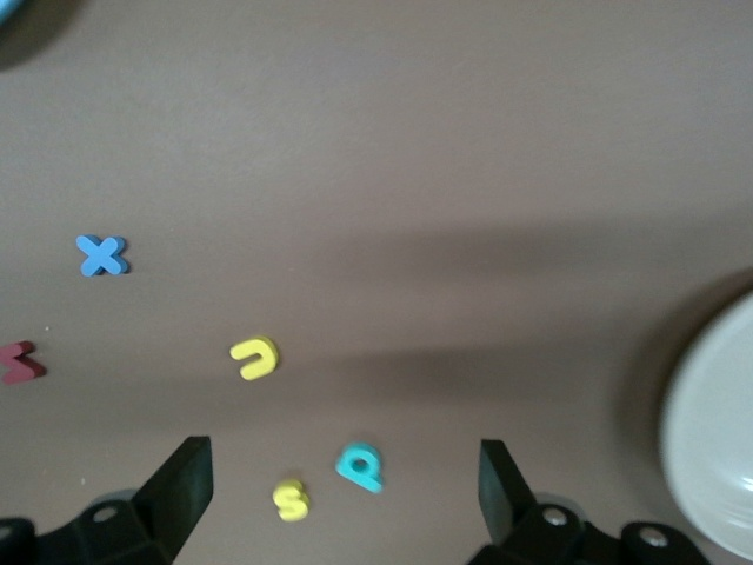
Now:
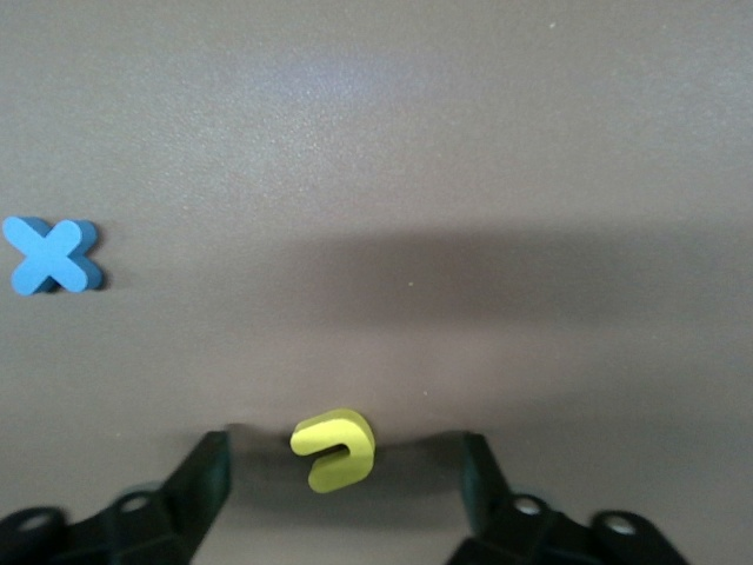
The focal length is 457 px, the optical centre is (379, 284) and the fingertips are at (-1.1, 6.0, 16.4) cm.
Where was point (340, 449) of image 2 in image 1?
[258, 356]
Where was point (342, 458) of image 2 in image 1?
[259, 361]
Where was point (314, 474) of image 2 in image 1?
[244, 370]
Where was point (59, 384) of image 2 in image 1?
[106, 325]
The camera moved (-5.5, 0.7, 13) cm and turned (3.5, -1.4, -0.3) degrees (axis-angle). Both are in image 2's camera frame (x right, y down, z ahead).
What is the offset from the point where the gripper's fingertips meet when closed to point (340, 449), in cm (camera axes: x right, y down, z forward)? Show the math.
Match in image 1: (258, 356)
Lens distortion: small
Without the rotation = (258, 356) rotated by (-3.5, 1.4, 0.3) degrees = (268, 384)
Disparity in x = 268 - 340 = -72 px
Pixels from centre = 268 - 379 = -111 px
Depth = (focal length * move right - pixels from centre * move ahead) / disparity = (457 * (-5.5) - (-111) * 13) / (-72) = (-2513.5 - (-1443)) / (-72) = -1070.5 / (-72) = 14.9 cm
Right of the camera = (x - centre x) * depth / focal length = (340 - 379) * 14.9 / 457 = -1.3 cm
Down from the camera = (y - centre y) * depth / focal length = (449 - 284) * 14.9 / 457 = 5.4 cm
Offset = (right, down, depth) - fingertips = (-1.3, 5.4, 14.9) - (-1.1, 6.0, 16.4) = (-0.2, -0.6, -1.5) cm
Would the fingertips close on that exact spot? yes
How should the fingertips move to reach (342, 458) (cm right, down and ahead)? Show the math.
Match in image 1: (259, 361)
Lens distortion: small
Without the rotation = (259, 361) rotated by (-3.5, 1.4, 0.3) degrees = (269, 389)
Disparity in x = 269 - 342 = -73 px
Pixels from centre = 269 - 379 = -110 px
Depth = (focal length * move right - pixels from centre * move ahead) / disparity = (457 * (-5.5) - (-110) * 13) / (-73) = (-2513.5 - (-1430)) / (-73) = -1083.5 / (-73) = 14.8 cm
Right of the camera = (x - centre x) * depth / focal length = (342 - 379) * 14.8 / 457 = -1.2 cm
Down from the camera = (y - centre y) * depth / focal length = (458 - 284) * 14.8 / 457 = 5.6 cm
Offset = (right, down, depth) - fingertips = (-1.2, 5.6, 14.8) - (-1.1, 6.0, 16.4) = (-0.1, -0.4, -1.6) cm
Would the fingertips close on that exact spot? yes
